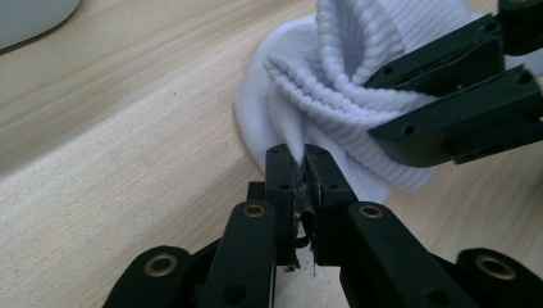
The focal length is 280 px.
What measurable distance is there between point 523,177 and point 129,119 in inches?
7.81

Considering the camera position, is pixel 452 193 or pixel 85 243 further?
pixel 452 193

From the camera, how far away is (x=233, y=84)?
124 mm

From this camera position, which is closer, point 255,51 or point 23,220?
point 23,220

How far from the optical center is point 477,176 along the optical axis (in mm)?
142

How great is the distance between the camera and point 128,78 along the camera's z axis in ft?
0.368

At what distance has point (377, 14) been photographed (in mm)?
88

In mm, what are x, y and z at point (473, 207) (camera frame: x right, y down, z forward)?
(99, 26, 135)

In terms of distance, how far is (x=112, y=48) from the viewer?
11.5 centimetres

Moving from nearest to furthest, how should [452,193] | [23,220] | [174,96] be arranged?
[23,220], [174,96], [452,193]

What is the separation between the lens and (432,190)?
13.3cm

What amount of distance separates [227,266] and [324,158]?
47mm

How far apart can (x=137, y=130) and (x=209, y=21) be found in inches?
2.49

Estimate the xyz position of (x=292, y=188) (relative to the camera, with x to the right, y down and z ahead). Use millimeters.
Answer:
(5, 8, 64)

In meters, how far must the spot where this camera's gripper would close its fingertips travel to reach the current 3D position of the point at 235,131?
0.030

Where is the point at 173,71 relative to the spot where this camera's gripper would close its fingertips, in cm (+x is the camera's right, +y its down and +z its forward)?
(-5.1, -4.3, 0.5)

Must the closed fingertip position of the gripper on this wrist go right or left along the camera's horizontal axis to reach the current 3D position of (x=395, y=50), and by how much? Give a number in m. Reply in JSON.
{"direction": "right", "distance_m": 0.032}

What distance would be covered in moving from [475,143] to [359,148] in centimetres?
3.2

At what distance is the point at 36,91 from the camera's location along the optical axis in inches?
4.00

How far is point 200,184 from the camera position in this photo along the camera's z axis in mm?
106

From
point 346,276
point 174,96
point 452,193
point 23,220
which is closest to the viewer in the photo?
point 346,276

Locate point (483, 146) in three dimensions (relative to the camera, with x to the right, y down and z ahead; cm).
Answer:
(5.9, -0.2, 7.6)

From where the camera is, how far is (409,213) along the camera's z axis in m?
0.125

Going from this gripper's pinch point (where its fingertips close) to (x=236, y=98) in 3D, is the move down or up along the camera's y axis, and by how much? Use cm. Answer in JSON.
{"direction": "up", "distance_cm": 3.1}

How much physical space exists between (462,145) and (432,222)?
6.2 centimetres

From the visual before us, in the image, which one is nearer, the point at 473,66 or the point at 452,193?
the point at 473,66

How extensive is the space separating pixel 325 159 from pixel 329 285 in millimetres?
55
